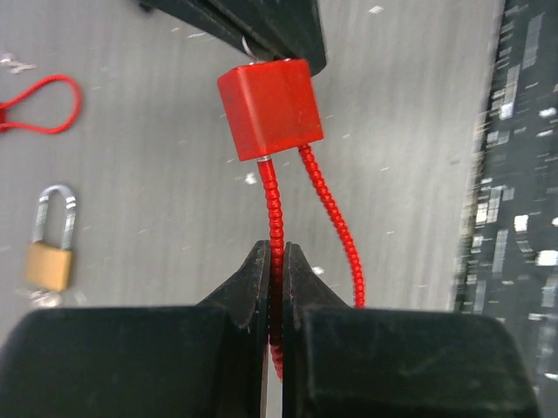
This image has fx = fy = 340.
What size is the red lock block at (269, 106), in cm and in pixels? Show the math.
Real size ≈ 3.3 cm
Opposite edges: (227, 118), (314, 94)
Size in the image = √((314 − 227)² + (118 − 94)²) = 90 px
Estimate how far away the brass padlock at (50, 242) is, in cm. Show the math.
Real size ≈ 11.5 cm
Opposite edges: (46, 288), (57, 184)
Size in the image = √((57 − 46)² + (288 − 184)²) = 105 px
Distance from the camera = focal length × real size ÷ size in the image = 340 × 11.5 ÷ 105 = 37.2 cm
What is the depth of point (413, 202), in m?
0.291
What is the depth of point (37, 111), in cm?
38.1
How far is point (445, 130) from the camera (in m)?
0.282
